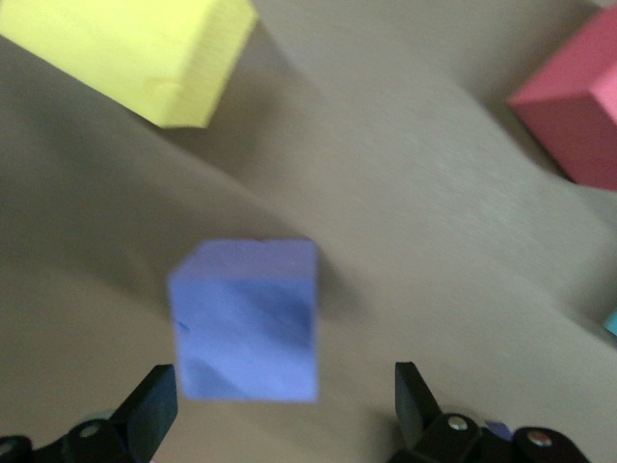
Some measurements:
(1) Which side of the pink block near (566, 103) is the purple block near (243, 294) on in the image, left or right?
Solution: left
(2) Is the purple block near (243, 294) narrow enough for gripper fingers that max out at 30mm? (Y/N)
Solution: N.
(3) To land on the pink block near (566, 103), should the purple block near (243, 294) move up or down on screen?
Solution: up
